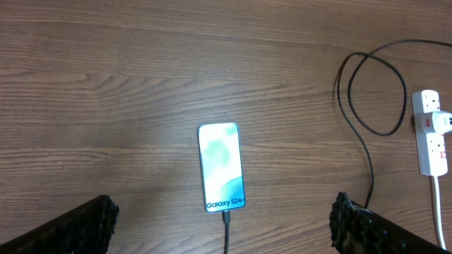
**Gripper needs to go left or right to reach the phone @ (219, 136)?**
Left

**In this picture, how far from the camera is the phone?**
42 centimeters

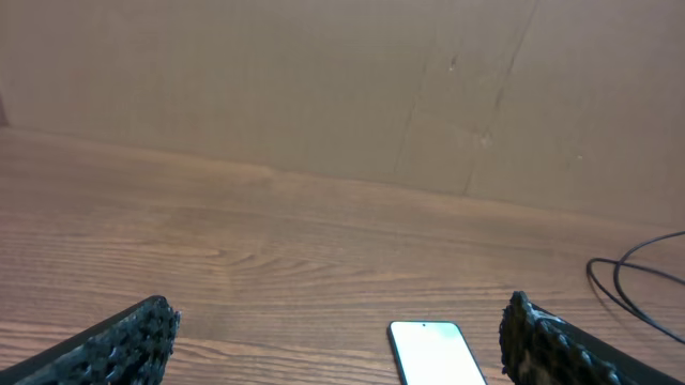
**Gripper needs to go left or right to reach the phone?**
Right

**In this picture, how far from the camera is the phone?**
32 centimeters

